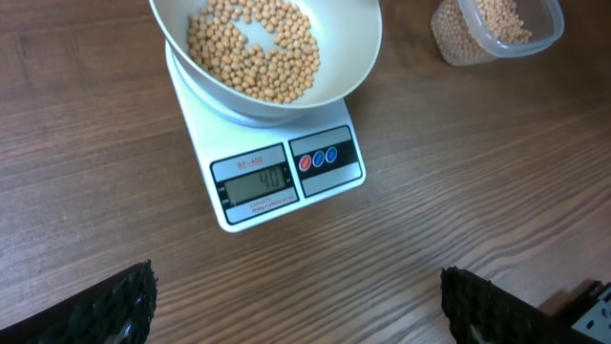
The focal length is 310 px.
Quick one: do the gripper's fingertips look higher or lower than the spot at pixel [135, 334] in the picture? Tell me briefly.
In the picture, the gripper's fingertips appear higher than the spot at pixel [135, 334].
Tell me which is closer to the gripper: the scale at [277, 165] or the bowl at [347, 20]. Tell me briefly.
Looks like the scale.
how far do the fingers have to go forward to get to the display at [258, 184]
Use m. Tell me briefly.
The display at [258, 184] is 0.169 m ahead.
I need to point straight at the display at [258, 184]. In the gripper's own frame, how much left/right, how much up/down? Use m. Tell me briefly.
The gripper should go 0.042 m left and 0.057 m down.
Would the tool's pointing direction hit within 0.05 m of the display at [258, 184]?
No.
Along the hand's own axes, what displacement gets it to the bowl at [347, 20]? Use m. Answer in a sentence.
The gripper should go 0.035 m right, 0.073 m up and 0.227 m forward.
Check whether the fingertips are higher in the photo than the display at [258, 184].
No.
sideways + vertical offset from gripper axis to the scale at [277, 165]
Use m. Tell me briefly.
It's 0.026 m left and 0.045 m down.
